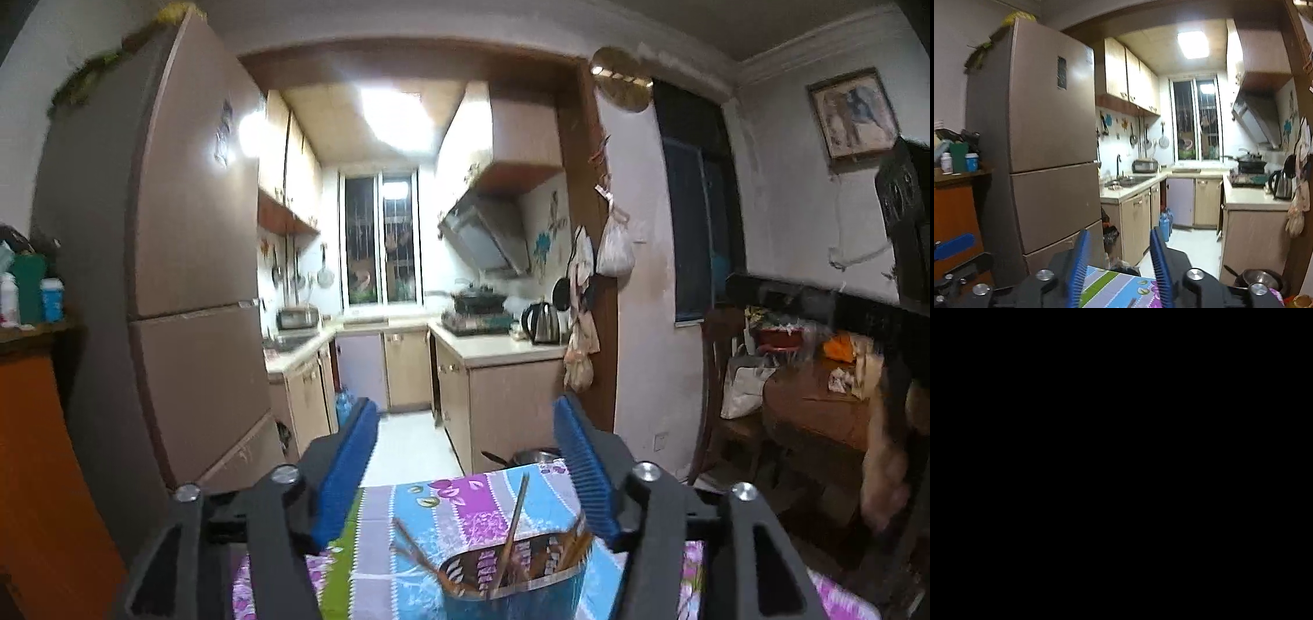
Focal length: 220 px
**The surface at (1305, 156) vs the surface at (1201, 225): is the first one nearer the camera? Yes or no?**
Yes

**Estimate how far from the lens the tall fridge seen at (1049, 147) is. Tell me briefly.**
Around 0.9 metres.

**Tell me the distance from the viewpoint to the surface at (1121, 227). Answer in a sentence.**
I'd estimate 1.7 metres.

